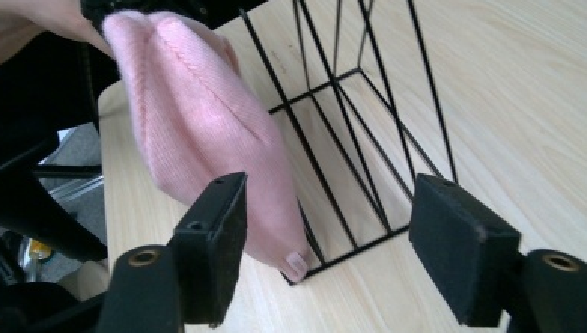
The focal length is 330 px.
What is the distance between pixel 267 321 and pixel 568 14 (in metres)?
0.41

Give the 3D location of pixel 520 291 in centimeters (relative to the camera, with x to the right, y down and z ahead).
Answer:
(4.6, 2.5, 6.5)

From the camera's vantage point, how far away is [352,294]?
0.26 m

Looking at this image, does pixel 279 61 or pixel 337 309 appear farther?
pixel 279 61

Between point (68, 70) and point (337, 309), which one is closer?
point (337, 309)

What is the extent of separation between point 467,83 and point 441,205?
0.945 ft

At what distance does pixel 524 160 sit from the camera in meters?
0.27

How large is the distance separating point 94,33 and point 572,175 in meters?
0.39

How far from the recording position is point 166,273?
6.2 centimetres

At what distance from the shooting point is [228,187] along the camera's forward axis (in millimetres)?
93

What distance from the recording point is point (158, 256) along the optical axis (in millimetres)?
66

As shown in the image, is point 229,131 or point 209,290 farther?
point 229,131

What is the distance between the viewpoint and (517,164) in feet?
0.89

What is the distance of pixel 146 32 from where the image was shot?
0.17 m

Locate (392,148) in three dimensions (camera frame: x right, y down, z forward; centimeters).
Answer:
(9.5, -1.7, 31.3)

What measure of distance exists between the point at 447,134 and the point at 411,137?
0.03m

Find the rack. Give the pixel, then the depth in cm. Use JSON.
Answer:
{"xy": [363, 127], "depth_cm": 33.3}

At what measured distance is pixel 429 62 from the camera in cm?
34.7
